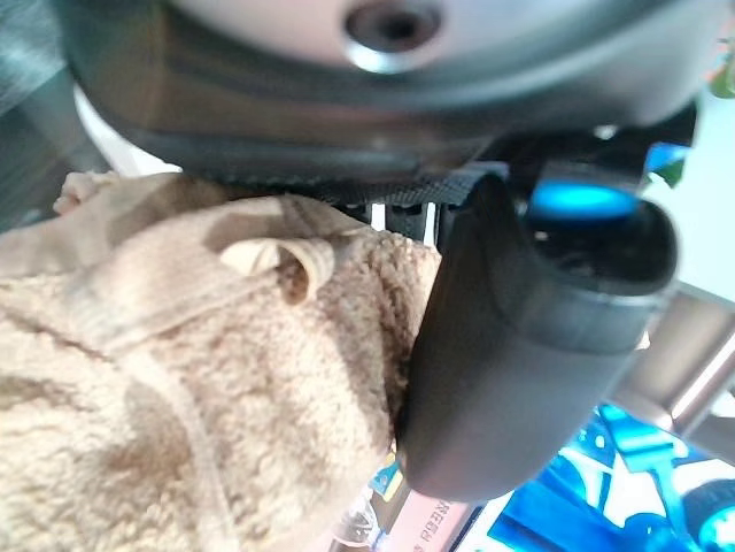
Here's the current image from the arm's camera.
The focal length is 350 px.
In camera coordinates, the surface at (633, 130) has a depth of 50 millimetres.
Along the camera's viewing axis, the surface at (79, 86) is 54 millimetres out.
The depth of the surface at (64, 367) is 70 millimetres.
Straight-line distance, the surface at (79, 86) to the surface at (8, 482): 70 millimetres.
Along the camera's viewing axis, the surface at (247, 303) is 77 millimetres out.
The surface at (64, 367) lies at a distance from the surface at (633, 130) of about 109 millimetres.
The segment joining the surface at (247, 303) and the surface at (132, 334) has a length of 24 millimetres.
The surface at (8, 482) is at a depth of 61 millimetres.
